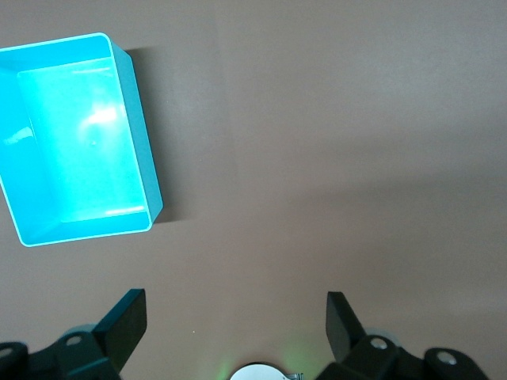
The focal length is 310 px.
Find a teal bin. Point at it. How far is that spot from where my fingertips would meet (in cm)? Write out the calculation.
Where the fingertips would meet: pixel (236, 309), depth ≈ 16.4 cm
Teal bin: pixel (78, 176), depth ≈ 61.4 cm
Ahead = object depth − fingertip depth = 61.4 − 16.4 = 45.0 cm
Right of the fingertips ≈ -34.8 cm
Down from the fingertips ≈ -9.7 cm
Straight-line distance = √(ahead² + right² + down²) = √(45.0² + (-34.8)² + (-9.7)²) = 57.7 cm
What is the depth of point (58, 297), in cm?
68.0
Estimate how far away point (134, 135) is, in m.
0.535
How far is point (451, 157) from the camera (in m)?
0.594
